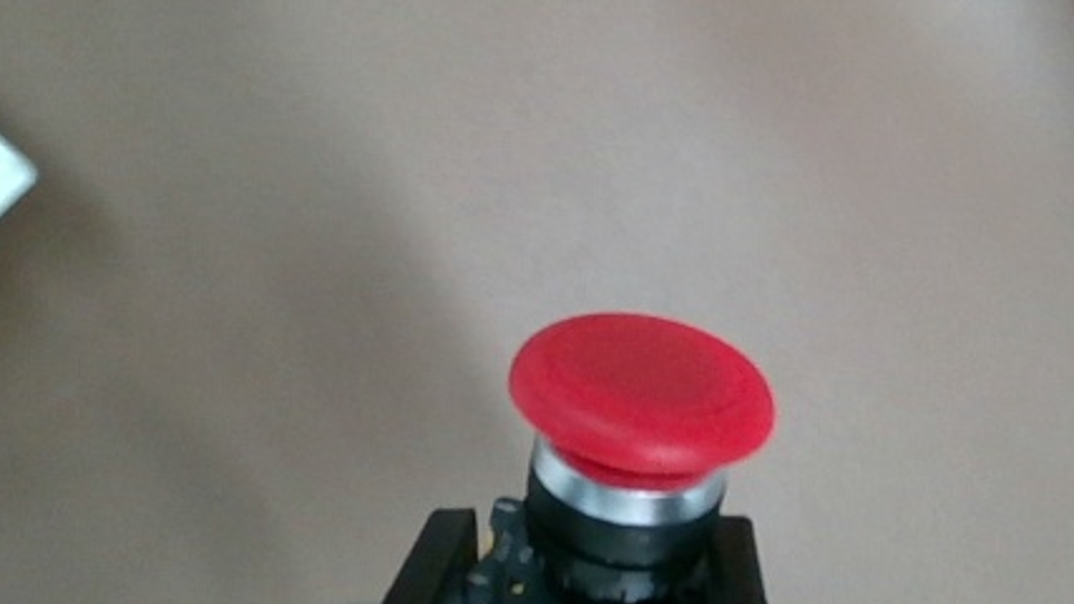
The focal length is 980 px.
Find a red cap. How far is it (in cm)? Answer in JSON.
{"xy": [645, 403], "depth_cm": 13.5}
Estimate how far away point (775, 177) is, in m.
0.450
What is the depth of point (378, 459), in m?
0.414
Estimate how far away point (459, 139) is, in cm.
42.7
